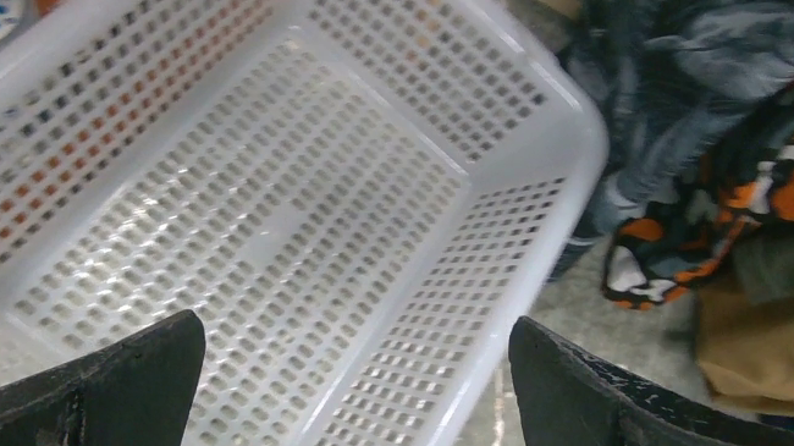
How far across, left or right, is the basket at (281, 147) from the jaws?
Left 6.2 cm
Forward distance along the gripper's axis, fingertips to the basket?
21.1 cm
